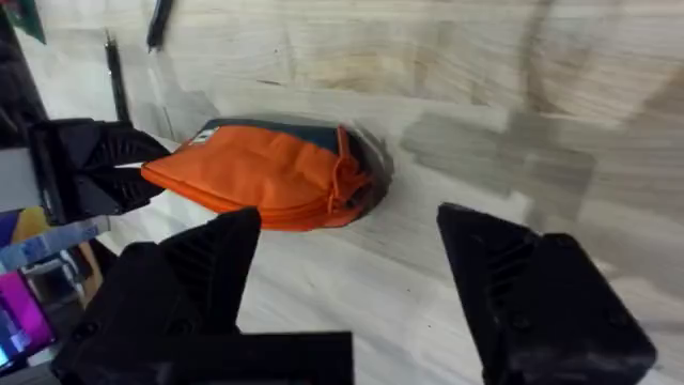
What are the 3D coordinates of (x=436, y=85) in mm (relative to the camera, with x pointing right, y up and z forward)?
(55, 62, 239)

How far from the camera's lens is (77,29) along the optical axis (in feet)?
1.897

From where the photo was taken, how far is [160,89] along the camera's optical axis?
475mm

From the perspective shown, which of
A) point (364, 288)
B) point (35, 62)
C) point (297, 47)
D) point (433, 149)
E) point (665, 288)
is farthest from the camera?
point (35, 62)

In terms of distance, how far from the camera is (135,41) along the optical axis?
474 mm

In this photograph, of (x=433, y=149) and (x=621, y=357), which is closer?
(x=621, y=357)

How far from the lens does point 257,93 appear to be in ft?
1.169

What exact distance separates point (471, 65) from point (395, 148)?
3.06 inches

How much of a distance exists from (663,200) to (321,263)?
0.914 feet

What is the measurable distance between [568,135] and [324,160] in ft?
0.488

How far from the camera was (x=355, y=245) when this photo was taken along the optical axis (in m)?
0.345

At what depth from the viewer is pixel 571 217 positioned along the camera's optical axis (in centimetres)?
21.5

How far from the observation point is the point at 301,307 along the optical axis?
0.448m

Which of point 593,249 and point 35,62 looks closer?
point 593,249

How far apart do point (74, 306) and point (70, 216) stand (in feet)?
9.807

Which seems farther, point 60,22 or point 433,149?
point 60,22

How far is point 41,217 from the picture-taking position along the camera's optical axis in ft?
2.555

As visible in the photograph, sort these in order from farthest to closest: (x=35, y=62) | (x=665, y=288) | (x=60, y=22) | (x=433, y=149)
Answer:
(x=35, y=62), (x=60, y=22), (x=433, y=149), (x=665, y=288)

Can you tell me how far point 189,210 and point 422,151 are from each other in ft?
1.317

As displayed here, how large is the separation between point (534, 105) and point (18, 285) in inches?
82.60

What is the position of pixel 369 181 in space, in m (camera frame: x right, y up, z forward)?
(0.017, 0.004, 0.295)

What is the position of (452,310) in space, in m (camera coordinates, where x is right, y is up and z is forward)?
(0.081, -0.095, 0.298)

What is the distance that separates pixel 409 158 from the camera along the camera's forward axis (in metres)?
0.272
